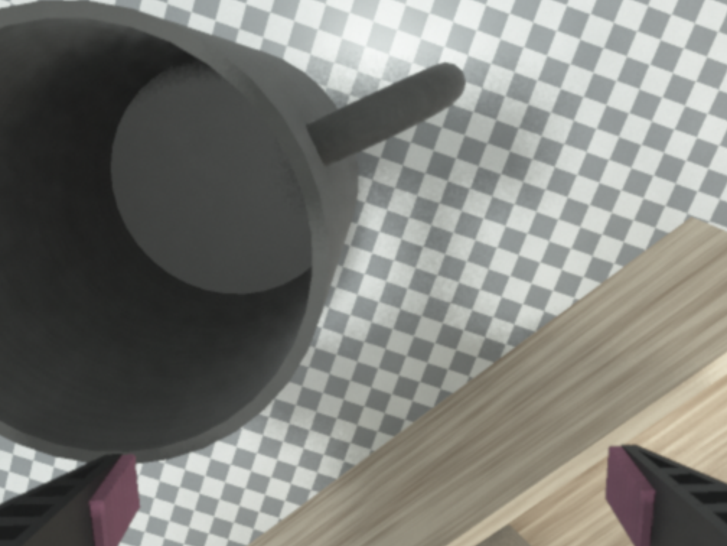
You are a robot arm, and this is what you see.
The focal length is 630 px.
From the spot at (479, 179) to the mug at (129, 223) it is 13 centimetres.
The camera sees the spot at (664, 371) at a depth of 17 centimetres.
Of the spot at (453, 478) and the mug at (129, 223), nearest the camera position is the spot at (453, 478).
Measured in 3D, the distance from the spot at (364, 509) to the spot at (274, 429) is 5 centimetres.
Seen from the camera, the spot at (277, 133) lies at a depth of 11 centimetres.
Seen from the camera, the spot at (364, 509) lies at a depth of 22 centimetres.
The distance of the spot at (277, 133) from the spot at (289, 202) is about 11 centimetres.
